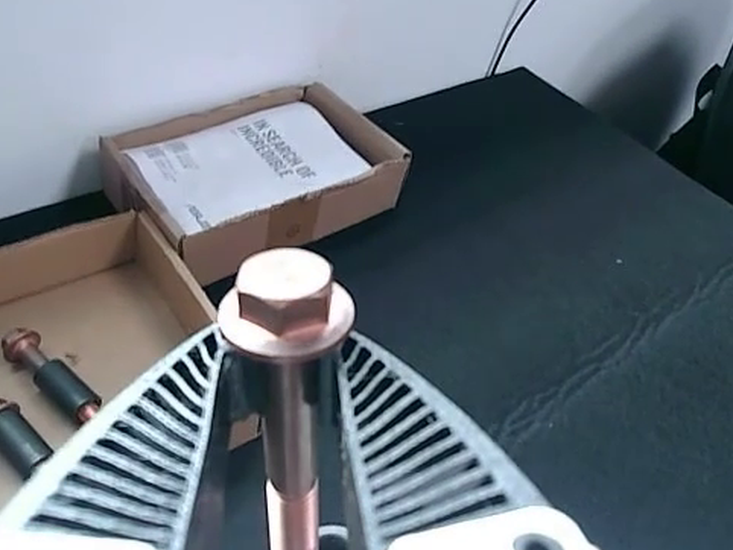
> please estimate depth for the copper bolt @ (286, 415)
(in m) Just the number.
0.124
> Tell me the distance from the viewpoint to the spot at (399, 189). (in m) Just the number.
0.541
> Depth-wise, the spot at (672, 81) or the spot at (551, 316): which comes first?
spot at (551, 316)
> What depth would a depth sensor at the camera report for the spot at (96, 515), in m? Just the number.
0.084
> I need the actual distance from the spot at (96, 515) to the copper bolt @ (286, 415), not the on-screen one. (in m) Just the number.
0.044
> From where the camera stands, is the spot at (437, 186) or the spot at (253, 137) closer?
spot at (253, 137)
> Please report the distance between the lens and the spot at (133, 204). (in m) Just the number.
0.448
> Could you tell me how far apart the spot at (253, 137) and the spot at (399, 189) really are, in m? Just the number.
0.121
